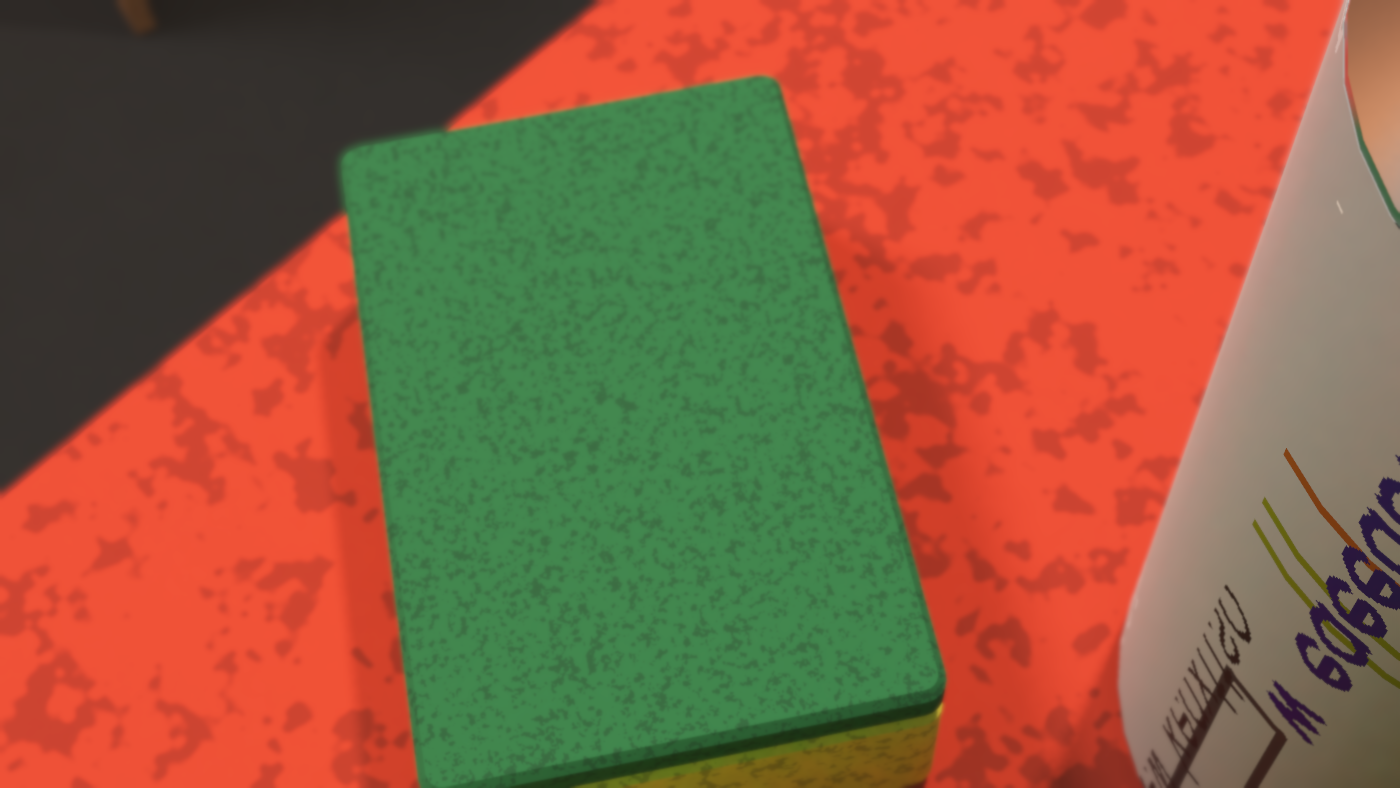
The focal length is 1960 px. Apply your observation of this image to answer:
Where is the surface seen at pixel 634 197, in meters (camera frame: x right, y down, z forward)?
(-0.008, -0.025, 0.245)

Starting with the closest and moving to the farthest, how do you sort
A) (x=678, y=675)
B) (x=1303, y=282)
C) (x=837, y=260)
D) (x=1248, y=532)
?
1. (x=1303, y=282)
2. (x=1248, y=532)
3. (x=678, y=675)
4. (x=837, y=260)

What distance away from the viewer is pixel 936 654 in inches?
8.37

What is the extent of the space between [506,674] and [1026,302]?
0.10 meters

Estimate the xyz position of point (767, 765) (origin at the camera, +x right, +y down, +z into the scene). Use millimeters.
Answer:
(7, 41, 217)

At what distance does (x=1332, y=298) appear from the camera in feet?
0.48

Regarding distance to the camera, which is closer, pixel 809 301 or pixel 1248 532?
pixel 1248 532

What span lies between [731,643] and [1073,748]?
1.97 inches

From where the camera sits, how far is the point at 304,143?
1310 mm

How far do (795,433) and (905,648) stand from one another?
2.9 cm

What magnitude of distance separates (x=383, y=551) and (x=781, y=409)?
0.06 metres

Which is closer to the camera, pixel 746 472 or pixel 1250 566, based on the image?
pixel 1250 566

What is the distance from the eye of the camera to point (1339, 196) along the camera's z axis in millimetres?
140

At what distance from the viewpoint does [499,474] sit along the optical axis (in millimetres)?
226

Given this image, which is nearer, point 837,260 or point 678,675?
point 678,675

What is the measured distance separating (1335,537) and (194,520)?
0.15 metres

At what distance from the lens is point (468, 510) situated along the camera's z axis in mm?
223

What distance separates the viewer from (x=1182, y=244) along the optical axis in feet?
0.90

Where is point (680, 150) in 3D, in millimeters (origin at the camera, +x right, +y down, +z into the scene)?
(-2, -31, 248)

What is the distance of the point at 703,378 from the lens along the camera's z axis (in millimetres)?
231

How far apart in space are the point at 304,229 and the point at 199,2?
0.22 meters

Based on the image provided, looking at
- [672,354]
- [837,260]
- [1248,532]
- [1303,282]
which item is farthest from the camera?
[837,260]

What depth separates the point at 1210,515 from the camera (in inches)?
7.24
